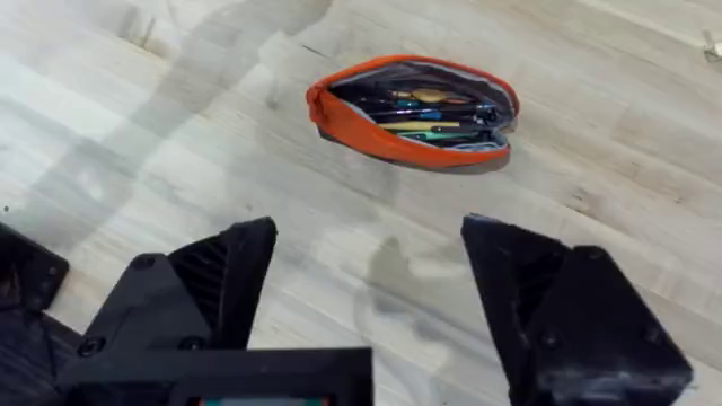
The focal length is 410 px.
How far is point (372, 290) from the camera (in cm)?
48.4
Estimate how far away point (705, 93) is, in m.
0.461
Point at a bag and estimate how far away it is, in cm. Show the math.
Position in the image: (412, 112)
Endpoints: (307, 89), (512, 130)
Span in the image = √((512 − 307)² + (130 − 89)²) = 209 px
Physical span ≈ 23.9 cm
Depth = focal length × physical span / span in the image = 410 × 23.9 / 209 = 46.9 cm
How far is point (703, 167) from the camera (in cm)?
45.5
